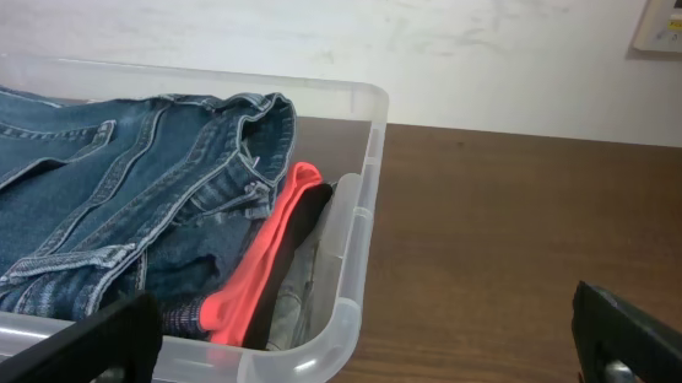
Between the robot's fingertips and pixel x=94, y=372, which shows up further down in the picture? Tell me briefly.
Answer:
In the picture, pixel x=94, y=372 appears further down.
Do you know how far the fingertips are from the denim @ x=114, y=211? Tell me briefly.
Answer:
Measured from the fingertips, the denim @ x=114, y=211 is 0.176 m away.
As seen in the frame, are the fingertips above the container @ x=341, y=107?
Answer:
No.
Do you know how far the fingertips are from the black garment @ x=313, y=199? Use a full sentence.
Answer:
Measured from the fingertips, the black garment @ x=313, y=199 is 0.213 m away.
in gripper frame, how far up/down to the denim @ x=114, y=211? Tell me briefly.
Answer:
It's 0.041 m down in the gripper's frame.
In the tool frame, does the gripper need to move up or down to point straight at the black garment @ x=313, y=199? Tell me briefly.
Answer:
Shift down.
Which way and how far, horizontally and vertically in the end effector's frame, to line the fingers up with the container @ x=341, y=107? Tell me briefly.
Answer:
Move 0.009 m left and 0.030 m down.
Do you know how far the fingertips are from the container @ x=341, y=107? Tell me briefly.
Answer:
Measured from the fingertips, the container @ x=341, y=107 is 0.275 m away.
